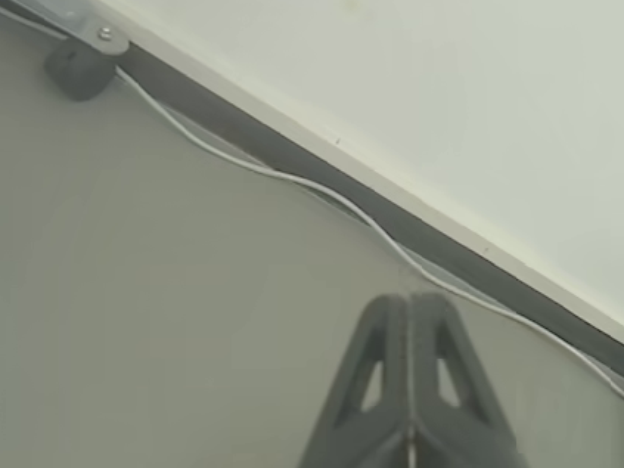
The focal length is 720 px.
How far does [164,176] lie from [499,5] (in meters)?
0.358

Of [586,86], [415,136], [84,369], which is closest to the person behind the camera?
[84,369]

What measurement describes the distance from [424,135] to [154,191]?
0.274 m

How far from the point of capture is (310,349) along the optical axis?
2.205 ft

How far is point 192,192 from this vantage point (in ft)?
2.418

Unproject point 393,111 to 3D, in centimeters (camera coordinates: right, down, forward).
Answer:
(8.6, -12.6, 73.9)

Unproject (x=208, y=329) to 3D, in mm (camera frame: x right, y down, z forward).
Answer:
(-86, 83, 640)

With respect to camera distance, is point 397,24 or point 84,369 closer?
point 84,369

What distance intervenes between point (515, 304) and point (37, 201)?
20.42 inches

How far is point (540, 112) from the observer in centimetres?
68.8

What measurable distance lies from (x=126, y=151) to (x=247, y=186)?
4.84 inches

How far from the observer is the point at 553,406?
0.767m

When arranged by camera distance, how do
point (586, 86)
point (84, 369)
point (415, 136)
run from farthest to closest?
point (415, 136)
point (586, 86)
point (84, 369)

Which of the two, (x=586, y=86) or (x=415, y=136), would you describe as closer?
(x=586, y=86)

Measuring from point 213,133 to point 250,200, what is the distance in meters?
0.092

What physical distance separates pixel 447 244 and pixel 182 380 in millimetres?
351

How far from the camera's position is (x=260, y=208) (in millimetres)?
766

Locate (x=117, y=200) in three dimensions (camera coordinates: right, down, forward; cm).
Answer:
(-17.3, -3.0, 69.2)

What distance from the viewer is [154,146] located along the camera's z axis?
0.757 meters

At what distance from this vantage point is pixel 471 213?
2.587 ft

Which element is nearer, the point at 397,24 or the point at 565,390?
the point at 397,24

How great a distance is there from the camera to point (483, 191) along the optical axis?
0.767 metres

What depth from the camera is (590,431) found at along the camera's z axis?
76.8cm
